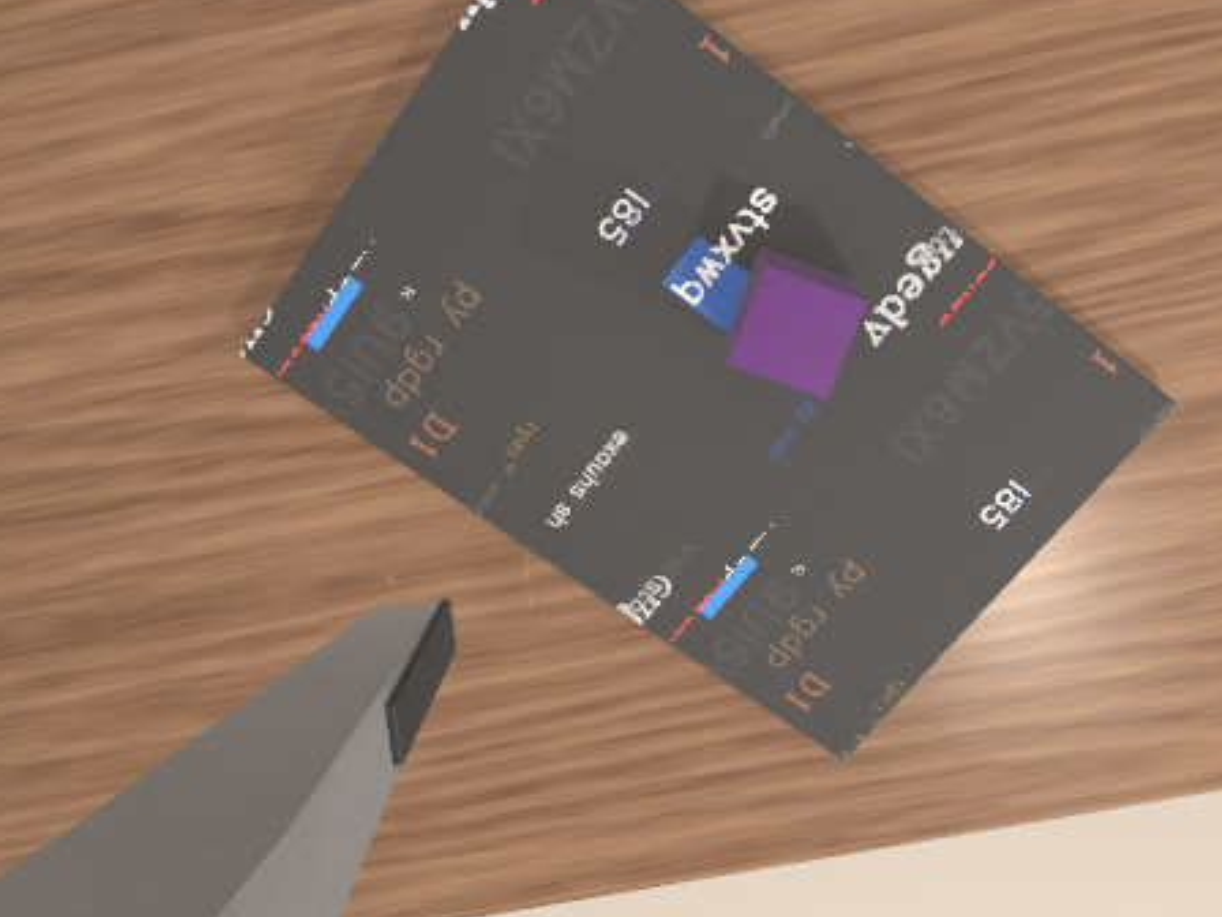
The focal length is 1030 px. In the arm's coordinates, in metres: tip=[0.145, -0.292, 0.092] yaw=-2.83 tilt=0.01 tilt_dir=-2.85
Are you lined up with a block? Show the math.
Block: pixel (795, 323)
Going straight down, the gripper lands at: (794, 335)
Gap right in the image ≈ 0.000 m
Gap up in the image ≈ 0.003 m
Image right, in the arm's axes = (cos(yaw), sin(yaw)) = (cos(-2.83), sin(-2.83)) = (-0.952, -0.307)
Image up, in the arm's axes = (-sin(yaw), cos(yaw)) = (0.307, -0.952)
Move = gap right × image right + gap up × image up = 0.000 × (-0.952, -0.307) + 0.003 × (0.307, -0.952) = (0.001, -0.003) m
Target = tip + move = (0.145, -0.292) + (0.001, -0.003) = (0.146, -0.295) m
Length of the move = √(0.001² + (-0.003)²) = 0.003 m
Lined up (within 0.02 m)? 0.003 < 0.02, so yes
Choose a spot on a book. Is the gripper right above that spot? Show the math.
Book: pixel (609, 307)
Going straight down, the gripper lands at: (794, 335)
Gap right in the image ≈ -0.046 m
Gap up in the image ≈ 0.002 m
Image right, in the arm's axes = (cos(yaw), sin(yaw)) = (cos(-2.83), sin(-2.83)) = (-0.952, -0.307)
Image up, in the arm's axes = (-sin(yaw), cos(yaw)) = (0.307, -0.952)
Move = gap right × image right + gap up × image up = -0.046 × (-0.952, -0.307) + 0.002 × (0.307, -0.952) = (0.044, 0.012) m
Target = tip + move = (0.145, -0.292) + (0.044, 0.012) = (0.189, -0.280) m
Length of the move = √(0.044² + 0.012²) = 0.046 m
Lined up (within 0.02 m)? 0.046 ≥ 0.02, so no
